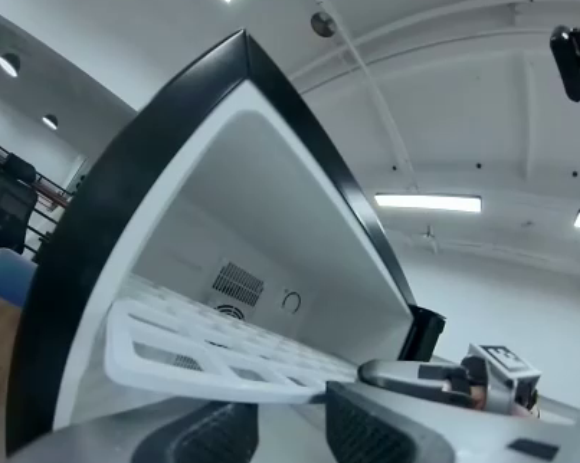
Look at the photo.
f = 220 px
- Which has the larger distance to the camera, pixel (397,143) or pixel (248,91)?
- pixel (397,143)
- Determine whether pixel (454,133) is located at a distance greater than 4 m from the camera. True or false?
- false
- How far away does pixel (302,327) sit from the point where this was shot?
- 0.41 m
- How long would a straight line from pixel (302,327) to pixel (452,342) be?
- 2.96 m
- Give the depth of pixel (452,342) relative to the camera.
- 2.15 m
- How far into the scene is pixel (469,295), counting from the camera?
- 2.32 m
